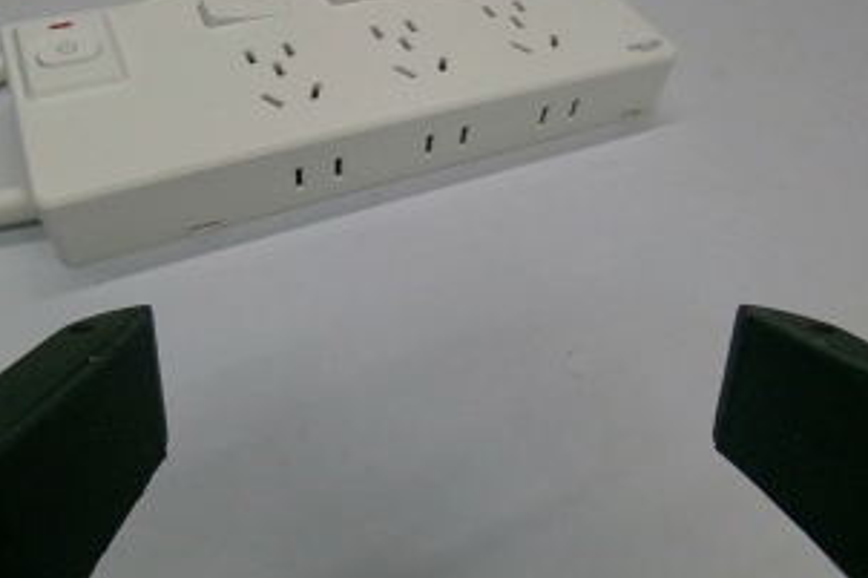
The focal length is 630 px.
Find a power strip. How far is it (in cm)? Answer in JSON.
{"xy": [219, 104], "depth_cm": 18.4}
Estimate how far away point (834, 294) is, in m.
0.192
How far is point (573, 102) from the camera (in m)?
0.213
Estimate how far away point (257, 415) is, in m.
0.157
